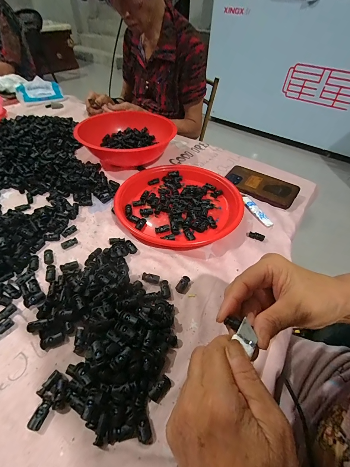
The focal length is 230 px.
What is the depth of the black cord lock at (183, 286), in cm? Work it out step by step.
Edge pixels: (187, 276), (178, 293)
Real size across the line of sight ~ 3.0 cm
Size in pixels = sqrt((187 - 178)**2 + (293 - 276)**2) = 19 px
Depth = focal length * real size / size in pixels = 230 * 3.0 / 19 = 36.3 cm
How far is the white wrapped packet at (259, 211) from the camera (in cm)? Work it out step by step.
Edge pixels: (242, 195), (270, 227)
Real size across the line of sight ~ 8.9 cm
Size in pixels = sqrt((270 - 242)**2 + (227 - 195)**2) = 43 px
Depth = focal length * real size / size in pixels = 230 * 8.9 / 43 = 47.6 cm
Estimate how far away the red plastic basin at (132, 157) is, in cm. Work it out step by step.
Edge pixels: (73, 133), (176, 133)
Real size across the line of sight ~ 27.9 cm
Size in pixels = 176 - 73 = 103 px
Depth = focal length * real size / size in pixels = 230 * 27.9 / 103 = 62.3 cm
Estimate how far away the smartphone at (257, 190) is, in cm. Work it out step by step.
Edge pixels: (225, 175), (294, 199)
Real size across the line of sight ~ 17.2 cm
Size in pixels = sqrt((294 - 225)**2 + (199 - 175)**2) = 73 px
Depth = focal length * real size / size in pixels = 230 * 17.2 / 73 = 54.2 cm
